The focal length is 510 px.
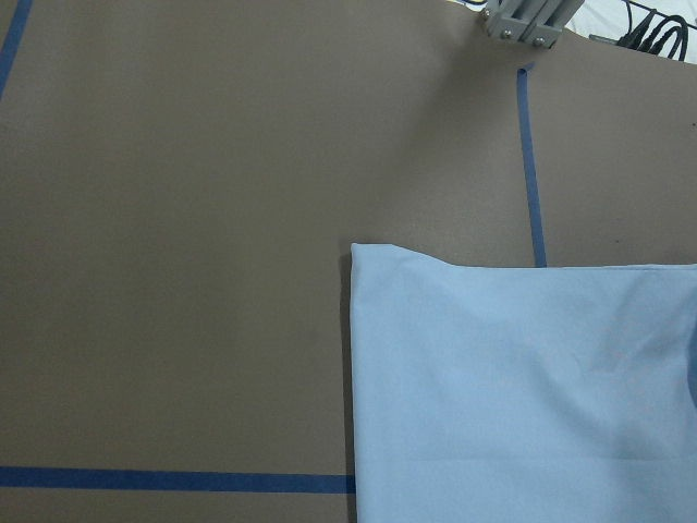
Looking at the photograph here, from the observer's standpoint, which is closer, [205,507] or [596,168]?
[205,507]

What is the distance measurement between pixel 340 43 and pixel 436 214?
167 mm

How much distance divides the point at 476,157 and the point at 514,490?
0.813ft

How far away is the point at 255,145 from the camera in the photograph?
37.0 centimetres

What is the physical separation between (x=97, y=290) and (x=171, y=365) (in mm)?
65

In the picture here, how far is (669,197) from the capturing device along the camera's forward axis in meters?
0.446

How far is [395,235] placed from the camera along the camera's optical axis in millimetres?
371

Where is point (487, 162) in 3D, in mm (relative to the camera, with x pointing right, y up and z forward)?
(113, 83, 413)

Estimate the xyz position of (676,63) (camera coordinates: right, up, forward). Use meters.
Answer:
(0.334, 0.204, 0.512)

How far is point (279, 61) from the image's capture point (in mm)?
400

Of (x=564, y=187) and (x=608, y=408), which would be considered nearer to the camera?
(x=608, y=408)

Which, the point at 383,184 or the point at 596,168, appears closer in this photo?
the point at 383,184

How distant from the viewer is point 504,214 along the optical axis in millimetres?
399

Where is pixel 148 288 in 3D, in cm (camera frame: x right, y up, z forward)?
(-12.5, -1.5, 31.7)

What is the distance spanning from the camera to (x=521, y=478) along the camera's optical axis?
0.326m

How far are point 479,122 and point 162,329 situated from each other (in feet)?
0.976

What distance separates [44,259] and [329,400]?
7.69 inches

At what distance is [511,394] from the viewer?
34.5cm

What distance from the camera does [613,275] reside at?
0.403 m

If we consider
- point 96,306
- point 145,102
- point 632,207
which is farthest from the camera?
point 632,207

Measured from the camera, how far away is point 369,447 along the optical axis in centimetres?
31.0

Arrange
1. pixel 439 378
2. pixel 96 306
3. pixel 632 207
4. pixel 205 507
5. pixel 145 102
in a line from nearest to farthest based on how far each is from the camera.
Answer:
pixel 205 507, pixel 96 306, pixel 439 378, pixel 145 102, pixel 632 207

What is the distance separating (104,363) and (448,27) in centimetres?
39.0
